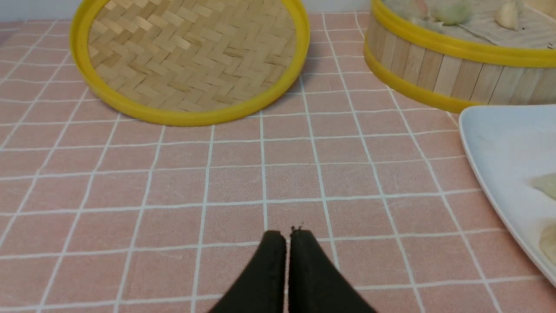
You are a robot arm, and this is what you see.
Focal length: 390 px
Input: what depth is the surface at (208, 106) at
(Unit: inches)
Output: 15.7 inches
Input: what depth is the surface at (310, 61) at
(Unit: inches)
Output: 19.1 inches
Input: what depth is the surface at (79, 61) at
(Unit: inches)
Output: 15.9 inches
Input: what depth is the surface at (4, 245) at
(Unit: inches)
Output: 11.0 inches
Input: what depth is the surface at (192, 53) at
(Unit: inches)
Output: 18.1 inches
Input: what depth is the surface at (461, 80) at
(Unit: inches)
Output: 15.0 inches
